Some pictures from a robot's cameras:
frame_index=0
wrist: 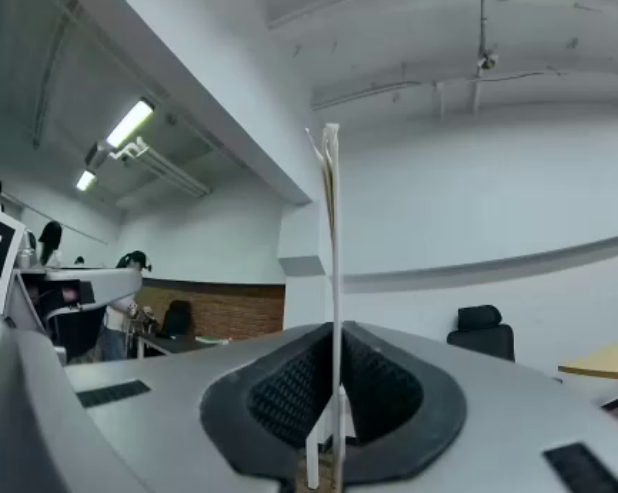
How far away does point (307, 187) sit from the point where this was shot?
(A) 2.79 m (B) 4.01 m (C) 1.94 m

(C)

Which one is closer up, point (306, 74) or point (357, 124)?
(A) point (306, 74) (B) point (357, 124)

(A)

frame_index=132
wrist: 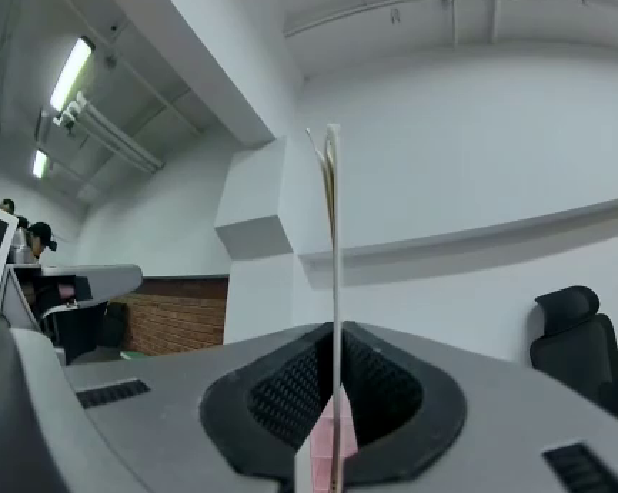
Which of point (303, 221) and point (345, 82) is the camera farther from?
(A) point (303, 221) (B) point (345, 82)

(B)

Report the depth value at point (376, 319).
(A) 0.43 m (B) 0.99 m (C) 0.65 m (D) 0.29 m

(B)

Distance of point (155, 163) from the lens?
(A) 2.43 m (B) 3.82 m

(A)

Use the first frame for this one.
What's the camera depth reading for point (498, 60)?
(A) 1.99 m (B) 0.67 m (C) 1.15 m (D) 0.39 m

(C)

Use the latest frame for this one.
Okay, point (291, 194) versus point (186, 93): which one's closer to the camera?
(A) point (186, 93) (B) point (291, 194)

(B)

